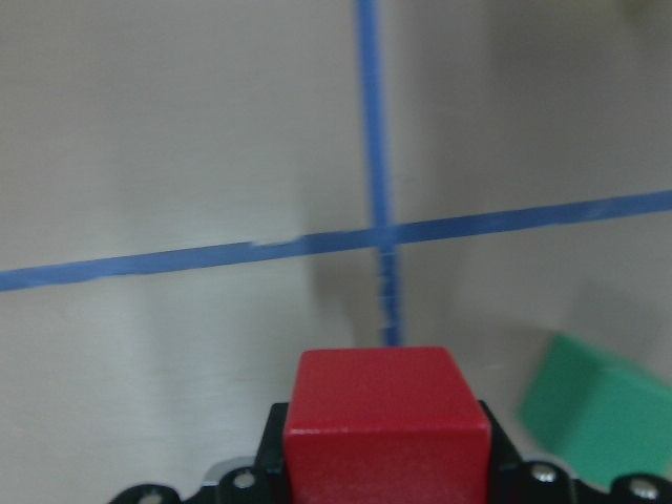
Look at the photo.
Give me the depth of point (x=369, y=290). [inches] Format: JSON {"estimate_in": 10.3}
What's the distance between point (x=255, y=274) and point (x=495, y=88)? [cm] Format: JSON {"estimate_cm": 15.6}
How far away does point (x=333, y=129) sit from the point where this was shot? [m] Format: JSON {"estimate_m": 0.248}
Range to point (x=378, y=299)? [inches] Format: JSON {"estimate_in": 10.3}
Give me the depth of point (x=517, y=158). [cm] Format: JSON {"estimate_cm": 25.4}
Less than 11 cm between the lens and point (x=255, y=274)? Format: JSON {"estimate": false}
